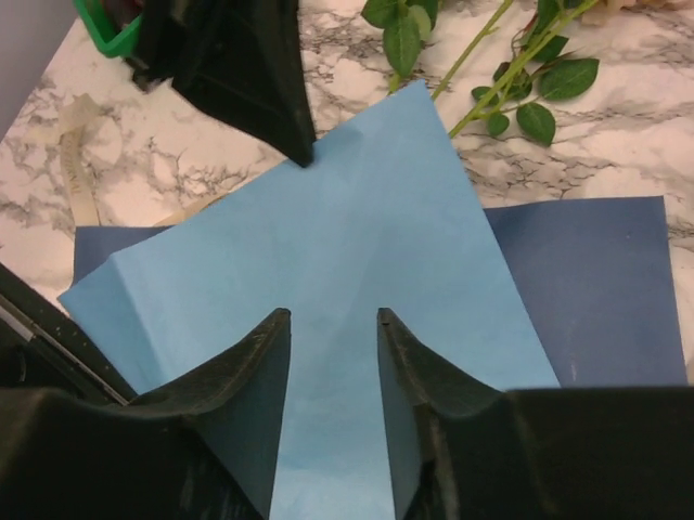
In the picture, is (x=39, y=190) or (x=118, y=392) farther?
(x=39, y=190)

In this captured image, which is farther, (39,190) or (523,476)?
(39,190)

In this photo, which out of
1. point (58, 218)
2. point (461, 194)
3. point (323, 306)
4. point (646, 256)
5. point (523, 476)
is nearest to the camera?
point (523, 476)

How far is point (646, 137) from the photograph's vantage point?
329 millimetres

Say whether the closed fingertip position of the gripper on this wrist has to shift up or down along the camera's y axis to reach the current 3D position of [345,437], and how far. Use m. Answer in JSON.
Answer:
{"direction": "down", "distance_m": 0.118}

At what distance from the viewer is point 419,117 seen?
24.1 centimetres

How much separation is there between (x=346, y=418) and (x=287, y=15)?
0.893 ft

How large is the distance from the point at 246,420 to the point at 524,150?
1.122ft

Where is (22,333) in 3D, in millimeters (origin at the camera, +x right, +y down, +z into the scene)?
(-371, 80, 476)

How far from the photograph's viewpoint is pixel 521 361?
0.296 m

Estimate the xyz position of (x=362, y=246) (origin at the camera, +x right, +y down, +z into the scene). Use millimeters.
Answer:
(8, -10, 272)

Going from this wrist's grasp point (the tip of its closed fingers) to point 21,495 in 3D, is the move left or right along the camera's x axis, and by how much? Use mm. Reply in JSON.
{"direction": "left", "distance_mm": 20}

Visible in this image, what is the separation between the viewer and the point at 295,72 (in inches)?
8.86

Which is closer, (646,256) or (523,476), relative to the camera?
(523,476)

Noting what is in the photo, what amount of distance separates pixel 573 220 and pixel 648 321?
90 millimetres

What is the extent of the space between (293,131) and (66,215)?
403 millimetres

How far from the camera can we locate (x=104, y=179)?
499mm

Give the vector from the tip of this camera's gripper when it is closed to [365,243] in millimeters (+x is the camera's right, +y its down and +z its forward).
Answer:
(16, -32, 122)

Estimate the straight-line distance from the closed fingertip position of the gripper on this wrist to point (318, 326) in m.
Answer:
0.149

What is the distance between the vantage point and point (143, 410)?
64mm

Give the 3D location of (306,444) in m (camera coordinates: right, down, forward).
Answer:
(-0.035, 0.146, 0.338)

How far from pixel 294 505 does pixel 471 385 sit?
32.1cm

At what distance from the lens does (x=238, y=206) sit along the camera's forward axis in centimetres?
28.0

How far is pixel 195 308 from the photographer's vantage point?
0.298 m

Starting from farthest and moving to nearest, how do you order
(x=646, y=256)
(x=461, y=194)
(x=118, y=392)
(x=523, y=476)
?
(x=118, y=392) → (x=646, y=256) → (x=461, y=194) → (x=523, y=476)

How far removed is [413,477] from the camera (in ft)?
0.216

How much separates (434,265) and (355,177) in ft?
0.247
